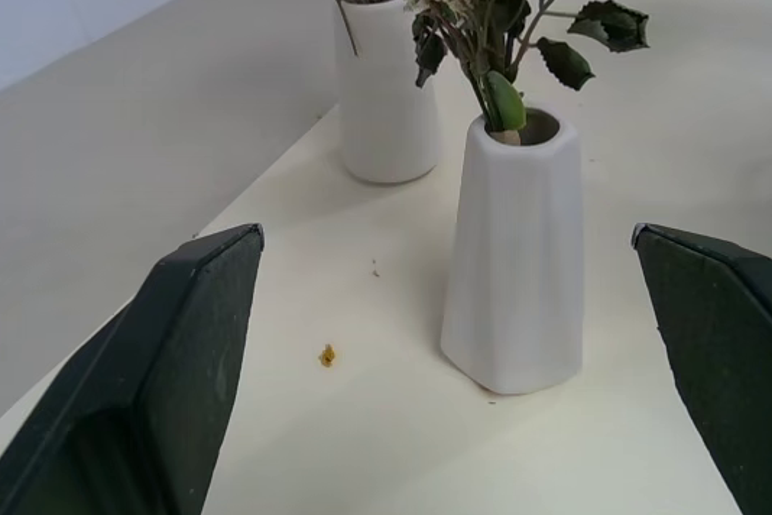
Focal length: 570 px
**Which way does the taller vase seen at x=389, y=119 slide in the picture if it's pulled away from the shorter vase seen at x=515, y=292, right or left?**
left

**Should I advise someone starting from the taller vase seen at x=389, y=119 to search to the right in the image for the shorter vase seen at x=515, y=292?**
yes

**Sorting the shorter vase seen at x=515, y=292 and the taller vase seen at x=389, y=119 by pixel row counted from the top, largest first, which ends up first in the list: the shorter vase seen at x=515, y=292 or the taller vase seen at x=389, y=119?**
the shorter vase

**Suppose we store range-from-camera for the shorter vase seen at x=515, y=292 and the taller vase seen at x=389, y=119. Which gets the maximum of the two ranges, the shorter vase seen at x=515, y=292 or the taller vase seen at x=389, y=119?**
the taller vase

